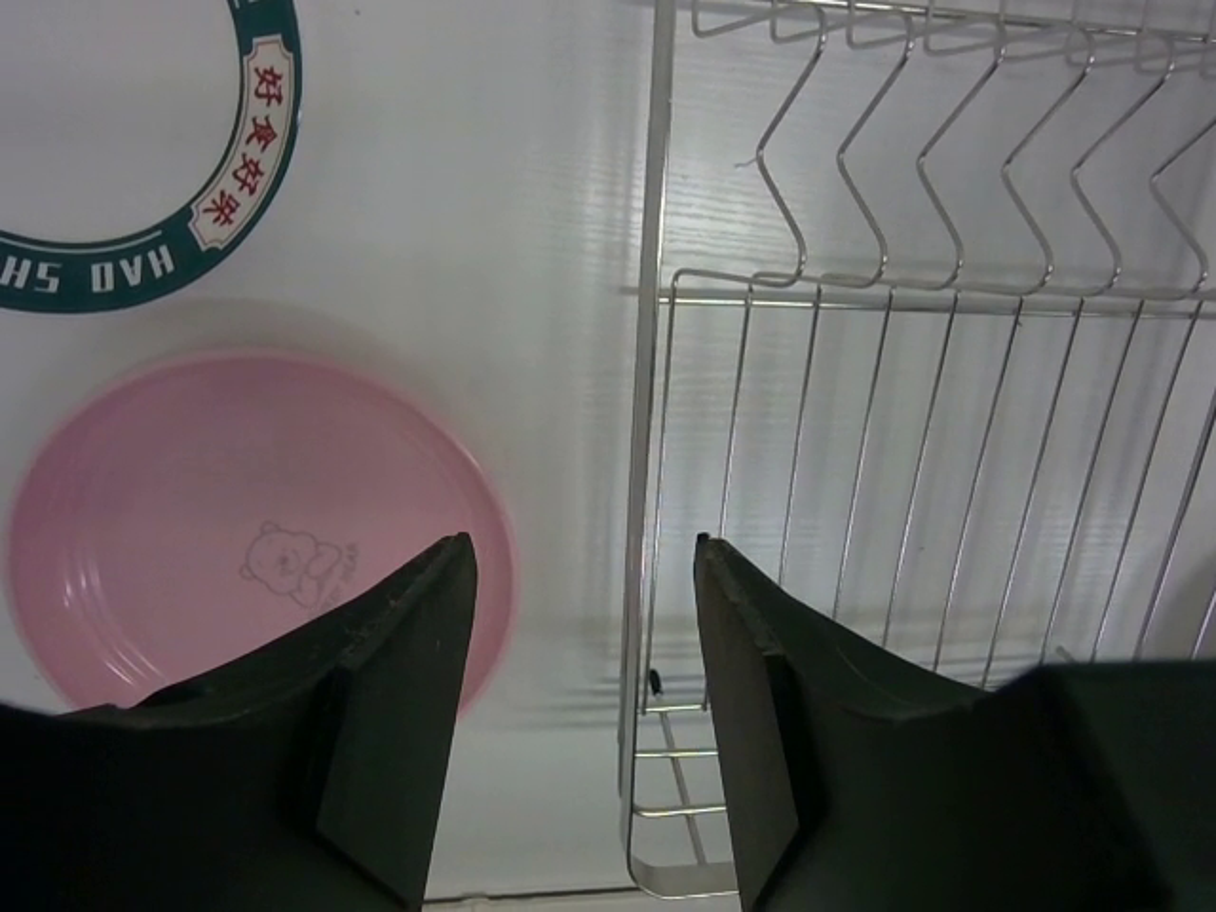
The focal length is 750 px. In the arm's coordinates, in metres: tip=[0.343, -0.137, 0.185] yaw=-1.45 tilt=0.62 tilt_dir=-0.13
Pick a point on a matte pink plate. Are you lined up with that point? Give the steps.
Matte pink plate: at (230, 494)
Going straight down, the gripper lands at: (525, 389)
Offset right in the image ≈ -0.125 m
Offset up in the image ≈ -0.039 m
Image right, in the arm's axes = (cos(yaw), sin(yaw)) = (cos(-1.45), sin(-1.45)) = (0.121, -0.993)
Image up, in the arm's axes = (-sin(yaw), cos(yaw)) = (0.993, 0.121)
Move = offset right × image right + offset up × image up = -0.125 × (0.121, -0.993) + (-0.039) × (0.993, 0.121) = (-0.054, 0.119) m
Target = tip + move = (0.343, -0.137) + (-0.054, 0.119) = (0.289, -0.018) m
Length of the move = √((-0.054)² + 0.119²) = 0.131 m
Lined up (within 0.02 m)? 0.131 ≥ 0.02, so no
